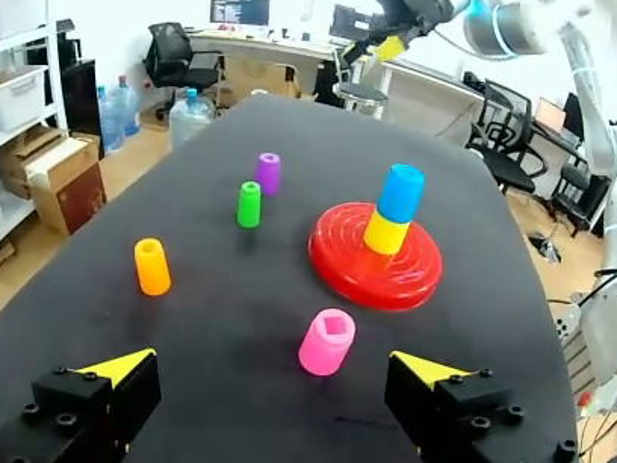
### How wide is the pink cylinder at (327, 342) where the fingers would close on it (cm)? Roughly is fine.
To fit around the pink cylinder at (327, 342), the fingers should spread 4 cm.

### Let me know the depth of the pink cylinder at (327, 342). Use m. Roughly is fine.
The range from the camera to the pink cylinder at (327, 342) is 0.24 m.

